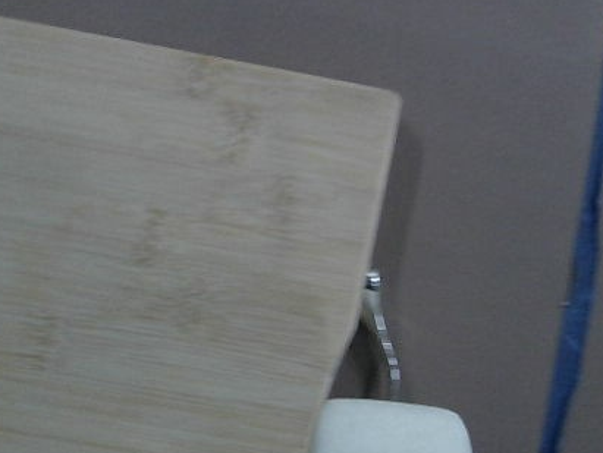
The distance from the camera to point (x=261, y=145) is 9.0in.
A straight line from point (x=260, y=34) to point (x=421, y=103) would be 2.5in long.
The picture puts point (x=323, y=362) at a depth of 8.6in.
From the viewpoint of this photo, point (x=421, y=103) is 9.6in away.
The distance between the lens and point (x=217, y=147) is 9.0in.
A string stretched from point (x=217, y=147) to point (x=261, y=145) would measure 0.6in.
